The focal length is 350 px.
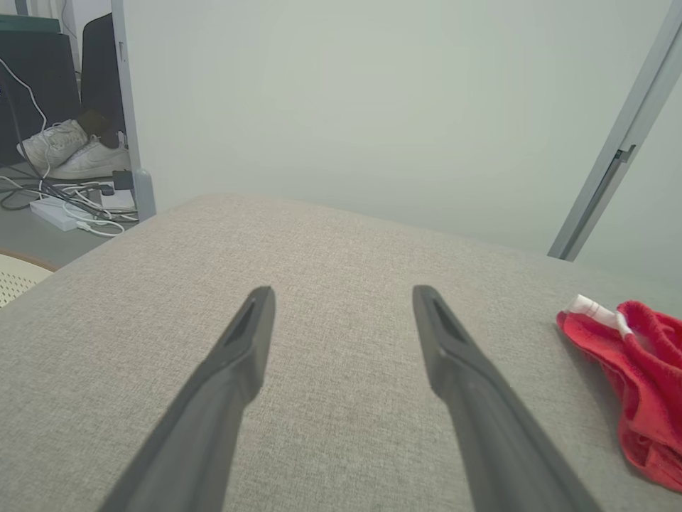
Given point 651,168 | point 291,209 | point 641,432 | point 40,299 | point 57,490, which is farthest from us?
point 651,168

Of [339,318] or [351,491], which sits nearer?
[351,491]

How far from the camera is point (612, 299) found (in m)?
0.369

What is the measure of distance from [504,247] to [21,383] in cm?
50.3

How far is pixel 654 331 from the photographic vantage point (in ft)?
0.773

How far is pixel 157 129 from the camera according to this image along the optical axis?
830 millimetres

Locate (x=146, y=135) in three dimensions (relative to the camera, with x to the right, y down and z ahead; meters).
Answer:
(-0.463, -0.287, 0.845)

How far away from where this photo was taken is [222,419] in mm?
67

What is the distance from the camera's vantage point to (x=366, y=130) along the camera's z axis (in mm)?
728

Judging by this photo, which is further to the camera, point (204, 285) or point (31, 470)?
point (204, 285)

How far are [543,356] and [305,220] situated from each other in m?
0.304

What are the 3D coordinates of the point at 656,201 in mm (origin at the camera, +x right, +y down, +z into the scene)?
(643, -112, 678)

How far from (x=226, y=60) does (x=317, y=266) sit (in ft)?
1.973

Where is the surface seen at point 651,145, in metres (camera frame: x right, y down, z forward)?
(0.595, -0.213, 0.640)

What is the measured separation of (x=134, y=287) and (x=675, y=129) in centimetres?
90.2

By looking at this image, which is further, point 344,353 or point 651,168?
point 651,168

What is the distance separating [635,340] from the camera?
0.761 feet

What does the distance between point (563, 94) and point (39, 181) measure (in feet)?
5.478

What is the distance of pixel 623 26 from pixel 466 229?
436mm

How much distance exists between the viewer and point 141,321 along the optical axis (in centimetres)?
25.5

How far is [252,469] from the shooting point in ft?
0.568

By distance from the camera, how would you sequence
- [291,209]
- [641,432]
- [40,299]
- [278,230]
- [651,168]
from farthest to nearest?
1. [651,168]
2. [291,209]
3. [278,230]
4. [40,299]
5. [641,432]

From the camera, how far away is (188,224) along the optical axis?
404 mm
